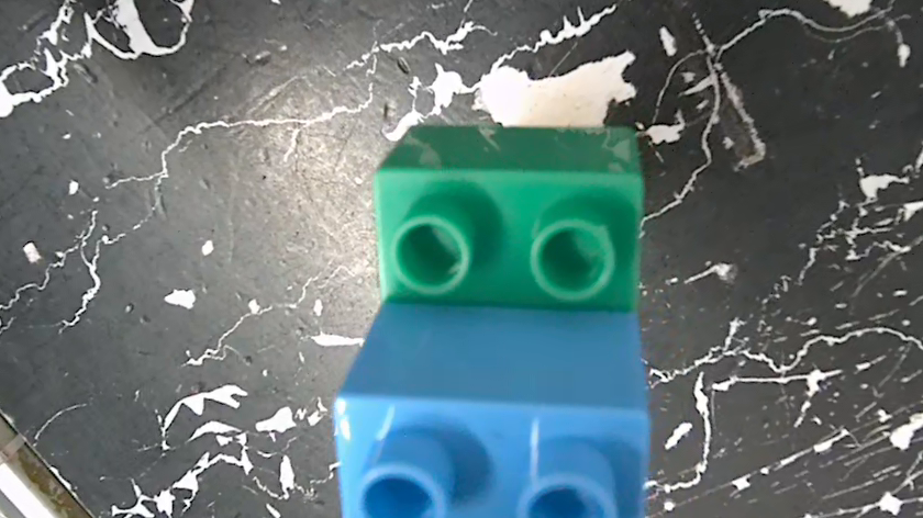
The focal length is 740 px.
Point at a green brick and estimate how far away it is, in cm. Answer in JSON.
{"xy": [506, 206], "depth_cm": 8.7}
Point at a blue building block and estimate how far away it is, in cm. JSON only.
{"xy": [490, 413], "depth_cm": 7.3}
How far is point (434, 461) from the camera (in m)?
0.07
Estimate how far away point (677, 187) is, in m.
0.20
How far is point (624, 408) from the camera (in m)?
0.07
